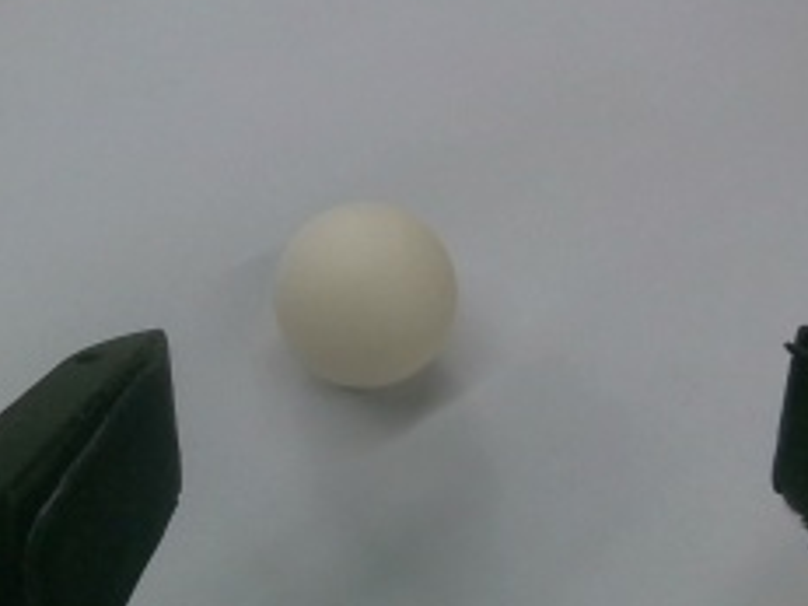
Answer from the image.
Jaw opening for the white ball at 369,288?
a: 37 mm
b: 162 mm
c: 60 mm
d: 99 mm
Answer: a
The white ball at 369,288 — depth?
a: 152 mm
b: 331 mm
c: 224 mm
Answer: a
